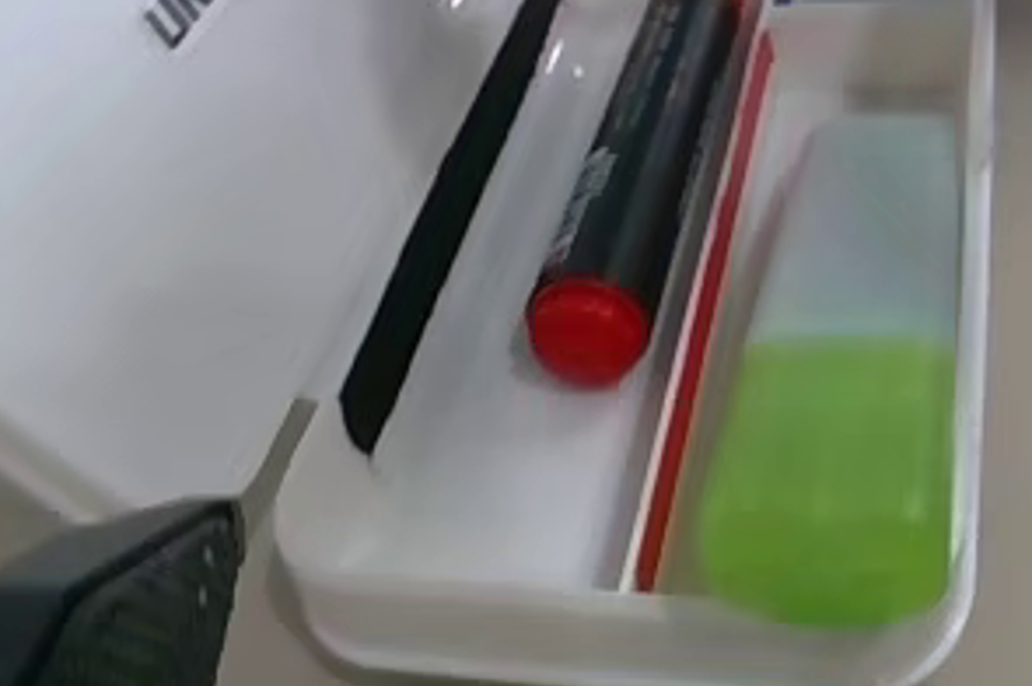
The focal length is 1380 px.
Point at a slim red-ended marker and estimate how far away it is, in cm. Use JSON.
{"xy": [599, 281], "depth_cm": 18.4}
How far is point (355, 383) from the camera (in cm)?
18.5
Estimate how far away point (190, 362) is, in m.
0.169
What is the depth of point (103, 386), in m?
0.158
